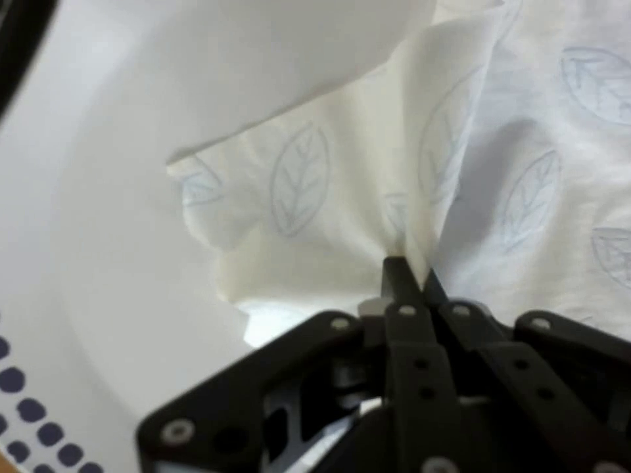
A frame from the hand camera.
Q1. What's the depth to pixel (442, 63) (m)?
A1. 0.146 m.

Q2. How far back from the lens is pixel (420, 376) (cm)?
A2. 9.4 cm.

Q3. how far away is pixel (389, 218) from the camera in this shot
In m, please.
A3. 0.162 m.

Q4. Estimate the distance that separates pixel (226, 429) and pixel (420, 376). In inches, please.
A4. 1.5 in.

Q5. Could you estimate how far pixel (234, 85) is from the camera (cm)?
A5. 16.0 cm.

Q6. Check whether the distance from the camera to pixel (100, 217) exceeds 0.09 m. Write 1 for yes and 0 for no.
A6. 1

